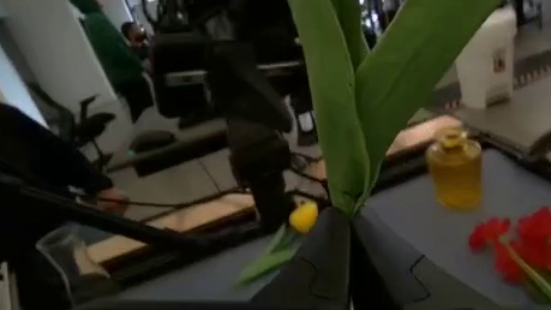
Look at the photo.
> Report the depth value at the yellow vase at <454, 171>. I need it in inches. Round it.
19 in
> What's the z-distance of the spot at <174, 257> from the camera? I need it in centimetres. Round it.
60 cm
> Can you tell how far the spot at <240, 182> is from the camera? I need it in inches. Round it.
23 in
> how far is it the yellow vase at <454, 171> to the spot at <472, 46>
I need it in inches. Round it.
96 in
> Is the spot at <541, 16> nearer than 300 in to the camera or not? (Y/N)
Y
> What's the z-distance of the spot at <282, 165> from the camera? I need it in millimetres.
588 mm
